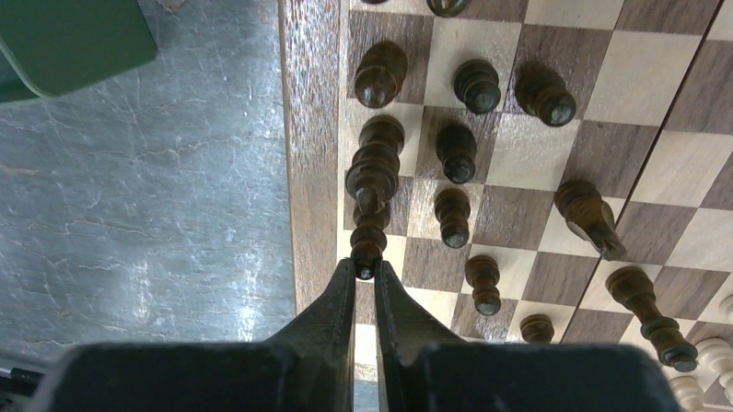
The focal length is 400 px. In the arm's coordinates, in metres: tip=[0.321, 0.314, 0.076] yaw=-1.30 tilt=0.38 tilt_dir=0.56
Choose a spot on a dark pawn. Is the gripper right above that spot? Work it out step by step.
Dark pawn: at (477, 91)
Where the gripper would land: (375, 219)
Error right in the picture ~ 0.034 m
Error up in the picture ~ 0.063 m
Picture right, in the arm's axes = (cos(yaw), sin(yaw)) = (cos(-1.30), sin(-1.30)) = (0.267, -0.964)
Picture up, in the arm's axes = (-sin(yaw), cos(yaw)) = (0.964, 0.267)
Move = error right * picture right + error up * picture up = 0.034 * (0.267, -0.964) + 0.063 * (0.964, 0.267) = (0.070, -0.016) m
Target = tip + move = (0.321, 0.314) + (0.070, -0.016) = (0.391, 0.298) m
Length of the move = sqrt(0.070**2 + (-0.016)**2) = 0.072 m
Lined up (within 0.02 m)? 0.072 >= 0.02, so no
